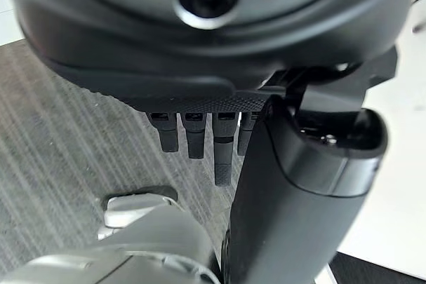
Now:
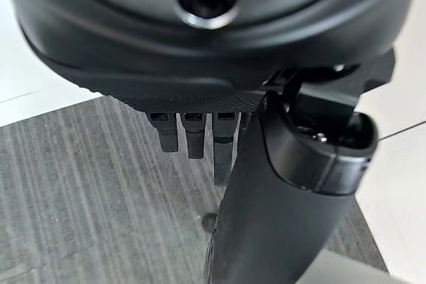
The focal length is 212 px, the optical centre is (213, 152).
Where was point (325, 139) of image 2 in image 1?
on the gripper
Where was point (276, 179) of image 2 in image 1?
on the gripper
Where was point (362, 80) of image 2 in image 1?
on the gripper
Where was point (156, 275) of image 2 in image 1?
hidden
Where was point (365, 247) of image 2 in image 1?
hidden
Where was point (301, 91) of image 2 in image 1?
on the gripper
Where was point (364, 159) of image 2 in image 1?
on the gripper
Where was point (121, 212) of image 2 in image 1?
[6, 207]
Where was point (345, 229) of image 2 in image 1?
hidden
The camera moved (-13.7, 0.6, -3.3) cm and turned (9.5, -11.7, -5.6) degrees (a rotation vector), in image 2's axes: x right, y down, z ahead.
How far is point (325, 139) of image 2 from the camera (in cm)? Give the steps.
In image 1: it moves with the camera, so can't triangulate
Estimated depth: about 6.5 cm
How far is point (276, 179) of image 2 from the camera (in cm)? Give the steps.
In image 1: it moves with the camera, so can't triangulate
Estimated depth: about 6.7 cm
